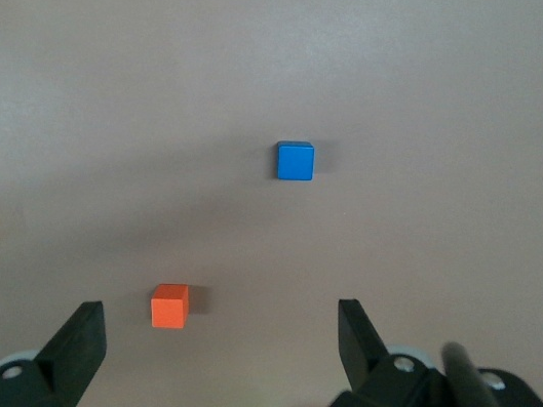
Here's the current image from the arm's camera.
The blue cube near [294, 161] is the target. Which way does the orange-red cube near [169, 306] have to move in the image to reach it, right or left?
A. left
B. right
Answer:
B. right
If the blue cube near [294, 161] were slid to the orange-red cube near [169, 306], which way would it move in the image, down or up?
A. up
B. down
Answer:
B. down
Is the blue cube near [294, 161] wider than what fits between fingers that open to 0.03m?
A. Yes
B. No
Answer:
A. Yes
Is the orange-red cube near [169, 306] narrow enough relative to a 0.03m gripper opening?
A. No
B. Yes
Answer:
A. No
